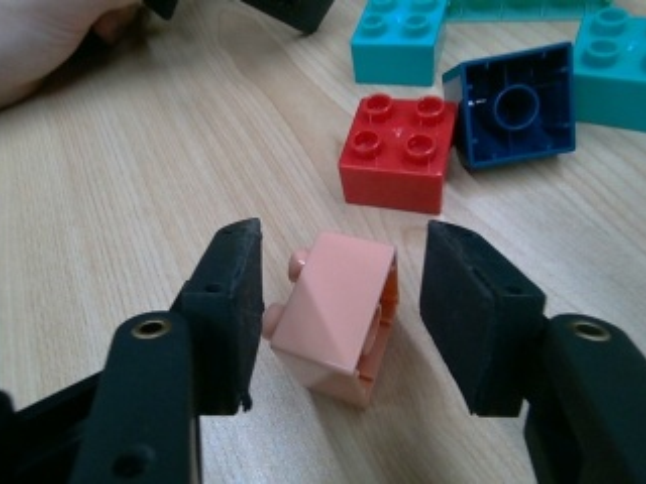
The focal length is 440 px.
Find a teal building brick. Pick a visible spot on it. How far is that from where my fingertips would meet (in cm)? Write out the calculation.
Where the fingertips would meet: at (342, 267), depth ≈ 11.2 cm
Teal building brick: at (396, 41), depth ≈ 16.2 cm
Ahead = object depth - fingertip depth = 16.2 - 11.2 = 5.0 cm
Right of the fingertips ≈ 2.4 cm
Down from the fingertips ≈ -8.1 cm
Distance = √(ahead² + right² + down²) = √(5.0² + 2.4² + (-8.1)²) = 9.8 cm
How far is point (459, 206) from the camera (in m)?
0.140
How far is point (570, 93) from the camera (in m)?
0.127
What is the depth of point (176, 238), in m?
0.157
